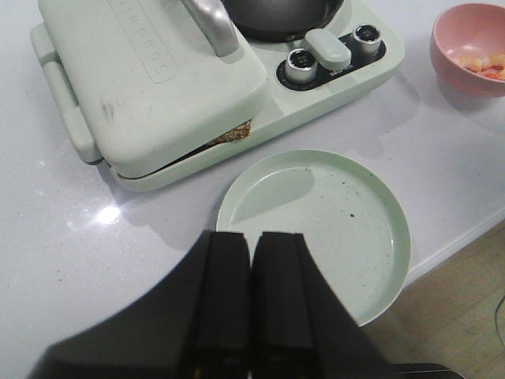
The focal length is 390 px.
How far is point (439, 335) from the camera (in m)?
1.097
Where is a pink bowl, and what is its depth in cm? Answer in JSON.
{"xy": [469, 29], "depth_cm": 49.8}
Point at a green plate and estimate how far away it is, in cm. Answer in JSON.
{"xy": [316, 193], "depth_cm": 40.7}
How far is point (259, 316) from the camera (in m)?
0.081
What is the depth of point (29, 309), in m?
0.353
